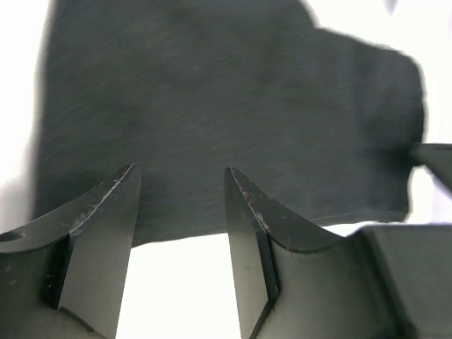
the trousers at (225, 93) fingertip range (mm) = 114
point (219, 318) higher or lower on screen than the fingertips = lower
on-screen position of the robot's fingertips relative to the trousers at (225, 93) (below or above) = below
